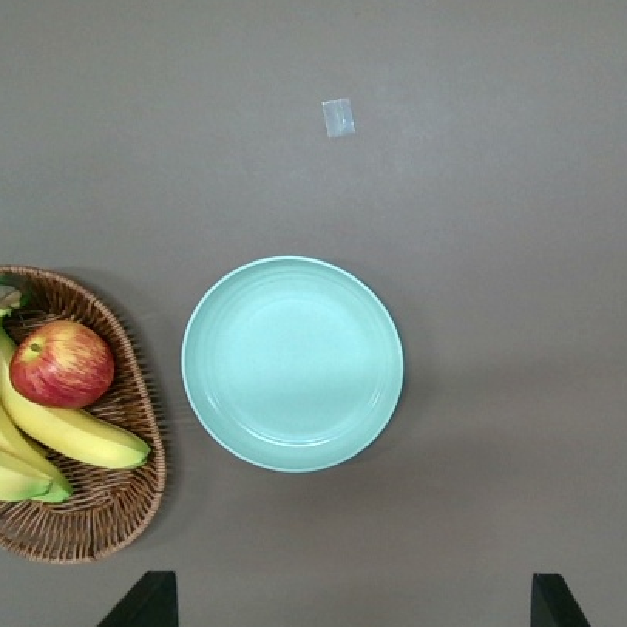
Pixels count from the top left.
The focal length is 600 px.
**Question:** How far do I shift left or right to line up with the mint-green plate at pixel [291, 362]? (Unit: centimeters)
**Answer:** left 8.6 centimeters

**Question:** How far do I shift left or right to line up with the red-yellow apple? (Unit: centimeters)
**Answer:** left 25.9 centimeters

**Question:** How much farther forward along the approach axis is the mint-green plate than the fingertips? (Unit: centimeters)
**Answer:** 39.5 centimeters

**Question:** Teleop check — nudging the hand 49 centimeters forward, would it still be short of the red-yellow apple?
**Answer:** no

